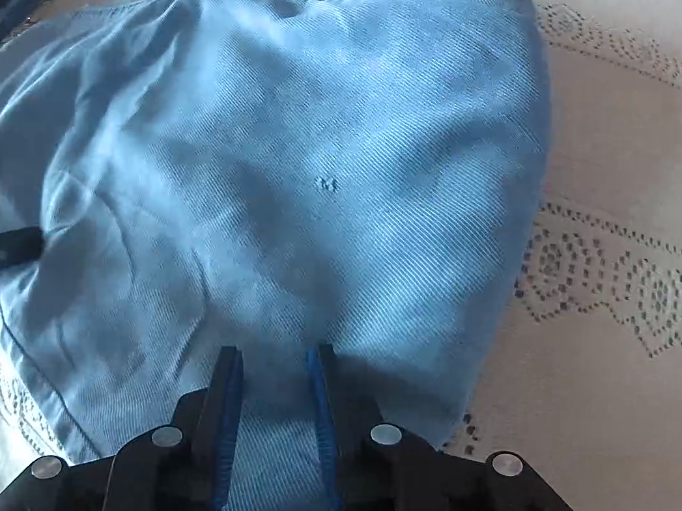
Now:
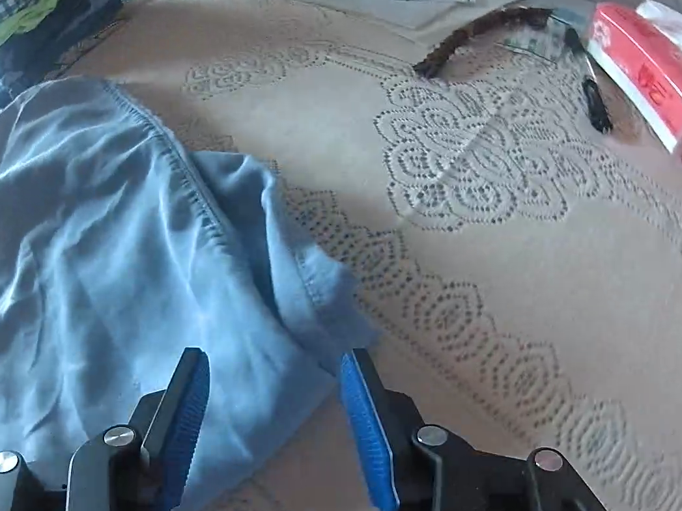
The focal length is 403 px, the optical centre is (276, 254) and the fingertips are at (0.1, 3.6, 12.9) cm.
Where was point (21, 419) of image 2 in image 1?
[146, 363]
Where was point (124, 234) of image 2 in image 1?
[201, 69]
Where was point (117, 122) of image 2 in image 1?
[124, 14]
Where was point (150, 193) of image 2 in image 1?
[217, 24]
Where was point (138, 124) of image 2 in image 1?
[154, 0]
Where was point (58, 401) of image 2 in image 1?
[210, 295]
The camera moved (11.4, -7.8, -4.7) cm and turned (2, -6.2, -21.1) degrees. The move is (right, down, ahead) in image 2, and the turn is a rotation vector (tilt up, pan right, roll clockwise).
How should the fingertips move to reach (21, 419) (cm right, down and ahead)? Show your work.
In image 1: (146, 363)
Lens distortion: too large to triangulate
Estimated depth: about 19.7 cm
Right of the camera: about -15.7 cm
Down from the camera: about 10.2 cm
From the fingertips = (right, down, depth) - fingertips = (-15.7, 10.2, 19.7) - (0.1, 3.6, 12.9) = (-15.8, 6.6, 6.8) cm
Would closing now pinch that exact spot? no
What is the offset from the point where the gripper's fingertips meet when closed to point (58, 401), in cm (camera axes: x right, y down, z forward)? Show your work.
In image 1: (210, 295)
Lens distortion: too large to triangulate
Estimated depth: about 19.4 cm
Right of the camera: about -12.3 cm
Down from the camera: about 8.4 cm
From the fingertips = (right, down, depth) - fingertips = (-12.3, 8.4, 19.4) - (0.1, 3.6, 12.9) = (-12.4, 4.8, 6.5) cm
Would closing now pinch that exact spot? no
